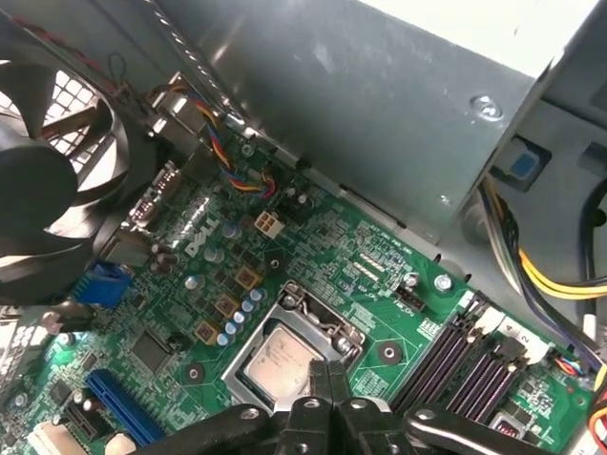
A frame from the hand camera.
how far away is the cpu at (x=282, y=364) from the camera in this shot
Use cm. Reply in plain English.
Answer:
The cpu at (x=282, y=364) lies at roughly 19.1 centimeters from the camera.
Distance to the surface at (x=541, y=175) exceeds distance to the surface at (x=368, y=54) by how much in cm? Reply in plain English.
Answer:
Relative to the surface at (x=368, y=54), the surface at (x=541, y=175) is further back by 11.6 centimeters.
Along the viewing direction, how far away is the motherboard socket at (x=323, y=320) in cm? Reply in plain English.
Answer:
The distance between the camera and the motherboard socket at (x=323, y=320) comes out to 19.3 centimeters.
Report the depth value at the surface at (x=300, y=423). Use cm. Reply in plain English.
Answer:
Along the camera's viewing axis, the surface at (x=300, y=423) is 9.6 centimeters out.
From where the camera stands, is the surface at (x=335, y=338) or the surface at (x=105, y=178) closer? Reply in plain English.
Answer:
In the comparison between the surface at (x=335, y=338) and the surface at (x=105, y=178), the closer to the camera is the surface at (x=105, y=178).
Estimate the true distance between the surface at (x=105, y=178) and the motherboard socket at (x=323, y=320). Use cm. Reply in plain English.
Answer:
The 3D distance between the surface at (x=105, y=178) and the motherboard socket at (x=323, y=320) comes to 12.2 centimeters.
